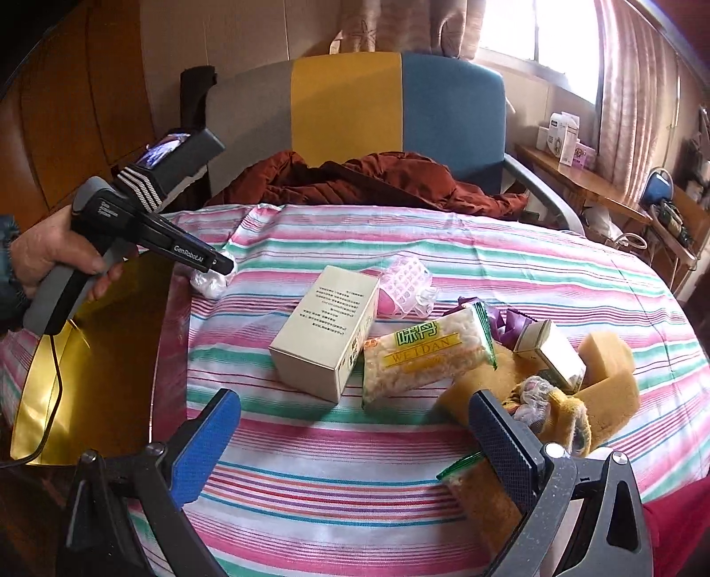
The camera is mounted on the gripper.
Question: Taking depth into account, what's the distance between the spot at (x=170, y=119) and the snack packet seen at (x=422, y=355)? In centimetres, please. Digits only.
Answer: 157.8

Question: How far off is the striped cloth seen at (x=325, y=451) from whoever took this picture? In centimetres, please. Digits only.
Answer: 17.6

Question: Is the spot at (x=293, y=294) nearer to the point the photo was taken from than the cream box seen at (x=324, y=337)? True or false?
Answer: False.

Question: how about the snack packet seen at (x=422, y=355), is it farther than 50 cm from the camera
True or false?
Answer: False.

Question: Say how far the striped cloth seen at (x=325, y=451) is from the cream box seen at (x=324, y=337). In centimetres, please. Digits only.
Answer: 8.2

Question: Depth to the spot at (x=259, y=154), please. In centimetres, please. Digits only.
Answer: 83.2

